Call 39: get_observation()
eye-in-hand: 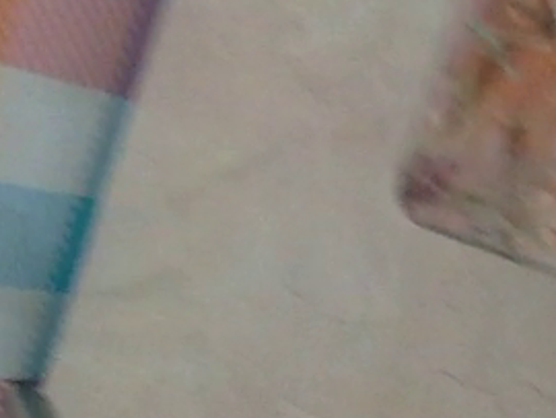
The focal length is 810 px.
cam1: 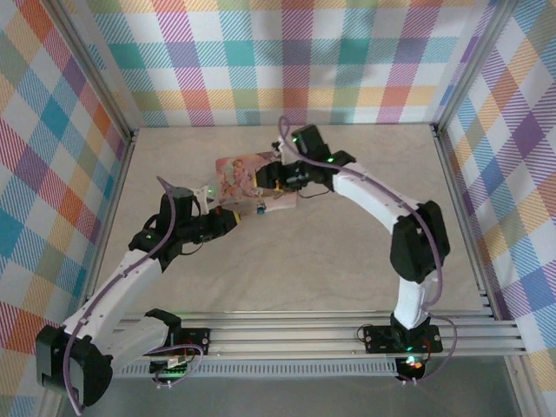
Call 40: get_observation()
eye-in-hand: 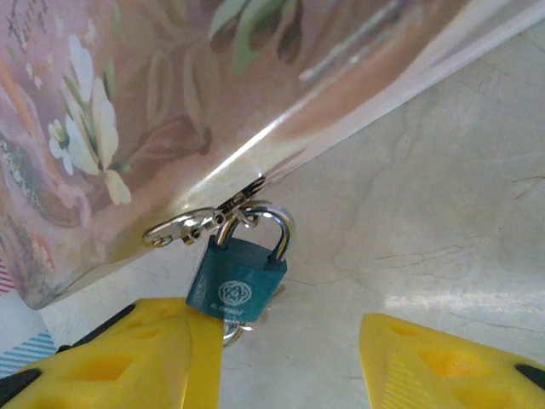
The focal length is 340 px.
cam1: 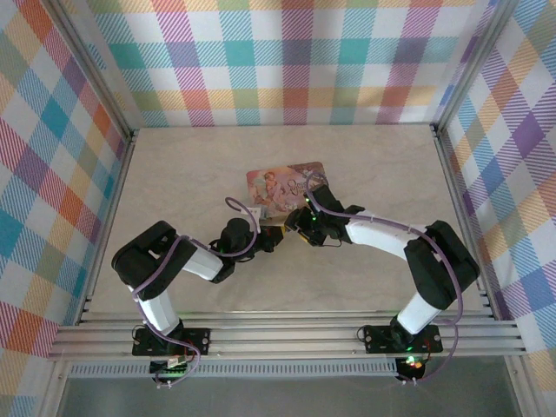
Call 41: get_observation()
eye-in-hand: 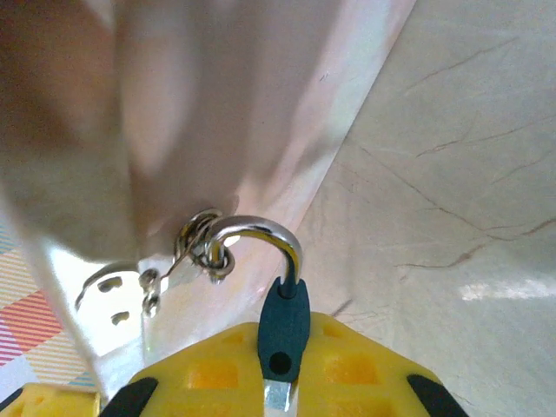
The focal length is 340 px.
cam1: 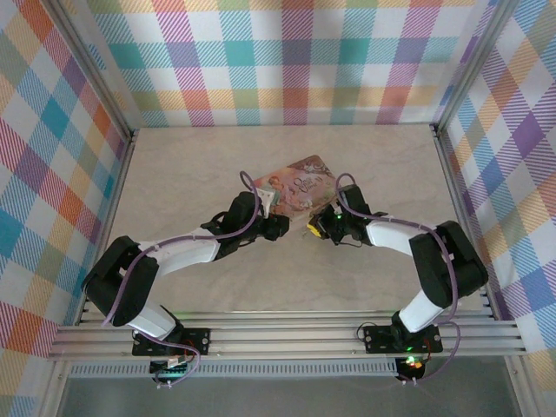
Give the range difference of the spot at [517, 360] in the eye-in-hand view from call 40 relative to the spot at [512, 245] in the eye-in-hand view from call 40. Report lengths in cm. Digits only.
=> -3.8
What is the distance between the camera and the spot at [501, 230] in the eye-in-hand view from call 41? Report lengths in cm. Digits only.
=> 8.3
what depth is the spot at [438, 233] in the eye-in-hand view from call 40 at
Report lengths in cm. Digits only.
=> 11.5
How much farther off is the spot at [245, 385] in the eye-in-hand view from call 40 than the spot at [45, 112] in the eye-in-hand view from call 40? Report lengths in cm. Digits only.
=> 13.9
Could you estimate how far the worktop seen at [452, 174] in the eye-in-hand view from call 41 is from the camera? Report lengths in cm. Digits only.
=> 8.6
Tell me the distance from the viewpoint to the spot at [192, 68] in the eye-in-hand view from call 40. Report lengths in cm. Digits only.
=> 4.6
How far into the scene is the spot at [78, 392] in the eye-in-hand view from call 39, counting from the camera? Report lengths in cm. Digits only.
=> 59.1
